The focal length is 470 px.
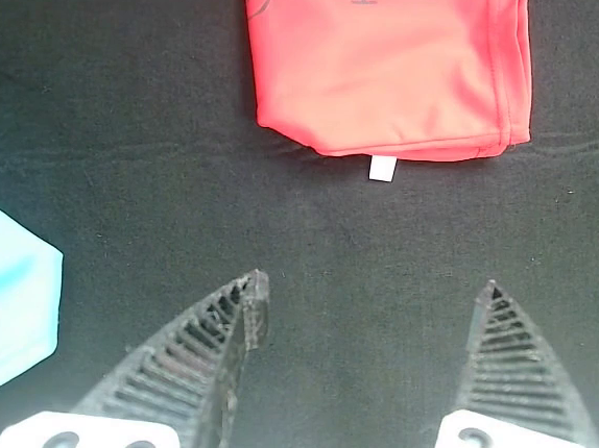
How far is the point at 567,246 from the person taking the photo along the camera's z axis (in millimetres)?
318

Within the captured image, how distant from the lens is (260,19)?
27.0cm

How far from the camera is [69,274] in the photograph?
11.12 inches

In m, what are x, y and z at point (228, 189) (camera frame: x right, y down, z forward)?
(-0.044, -0.022, 0.292)

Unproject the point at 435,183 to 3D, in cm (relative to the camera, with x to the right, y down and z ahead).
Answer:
(8.7, -2.6, 30.7)

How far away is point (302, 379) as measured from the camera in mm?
298

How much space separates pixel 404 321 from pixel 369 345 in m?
0.027

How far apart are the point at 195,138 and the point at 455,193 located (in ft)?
0.553

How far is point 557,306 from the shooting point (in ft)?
1.043

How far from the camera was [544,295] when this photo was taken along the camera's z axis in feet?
1.039

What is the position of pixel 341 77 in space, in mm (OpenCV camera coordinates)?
(24, -85, 273)

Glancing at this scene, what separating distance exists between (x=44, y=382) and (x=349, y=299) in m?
0.191

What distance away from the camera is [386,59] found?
10.95 inches

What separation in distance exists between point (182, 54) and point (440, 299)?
22.4 cm

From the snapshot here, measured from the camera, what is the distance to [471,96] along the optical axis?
28.4 cm

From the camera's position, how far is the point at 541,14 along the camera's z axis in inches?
12.37

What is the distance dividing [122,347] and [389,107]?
0.706ft

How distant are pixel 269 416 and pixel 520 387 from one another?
23.3 cm
